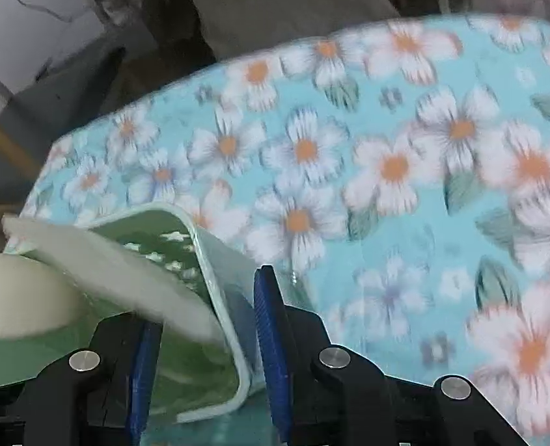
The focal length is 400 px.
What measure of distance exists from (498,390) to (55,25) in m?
1.868

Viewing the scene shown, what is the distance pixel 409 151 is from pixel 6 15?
1650mm

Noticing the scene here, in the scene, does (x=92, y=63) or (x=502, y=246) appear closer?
(x=502, y=246)

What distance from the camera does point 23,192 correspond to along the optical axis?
1.778 feet

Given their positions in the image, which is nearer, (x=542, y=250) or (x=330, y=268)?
(x=542, y=250)

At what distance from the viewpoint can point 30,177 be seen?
1.596 feet

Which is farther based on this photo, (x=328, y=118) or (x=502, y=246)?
(x=328, y=118)

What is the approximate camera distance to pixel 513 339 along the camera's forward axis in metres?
0.164

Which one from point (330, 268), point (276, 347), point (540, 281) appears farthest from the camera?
point (330, 268)

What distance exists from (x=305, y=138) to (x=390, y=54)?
0.093 meters

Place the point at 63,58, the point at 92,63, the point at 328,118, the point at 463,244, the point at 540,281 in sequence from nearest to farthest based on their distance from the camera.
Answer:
1. the point at 540,281
2. the point at 463,244
3. the point at 328,118
4. the point at 92,63
5. the point at 63,58

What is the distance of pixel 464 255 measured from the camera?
0.194m

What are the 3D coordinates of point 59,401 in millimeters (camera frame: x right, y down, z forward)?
(-38, 34, 61)

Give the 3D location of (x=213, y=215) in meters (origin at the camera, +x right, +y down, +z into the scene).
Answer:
(-0.044, -0.005, 0.283)

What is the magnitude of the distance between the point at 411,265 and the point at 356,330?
4.4 centimetres

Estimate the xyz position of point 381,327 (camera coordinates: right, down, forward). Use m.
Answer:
(0.055, 0.053, 0.195)

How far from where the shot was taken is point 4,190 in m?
0.578

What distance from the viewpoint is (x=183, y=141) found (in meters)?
0.329

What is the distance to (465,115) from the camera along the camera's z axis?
236 millimetres

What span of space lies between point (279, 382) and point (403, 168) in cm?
19.3

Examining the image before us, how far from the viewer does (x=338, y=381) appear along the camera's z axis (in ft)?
0.245

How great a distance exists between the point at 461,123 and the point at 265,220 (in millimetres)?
145

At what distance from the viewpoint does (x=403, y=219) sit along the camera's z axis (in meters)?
0.223
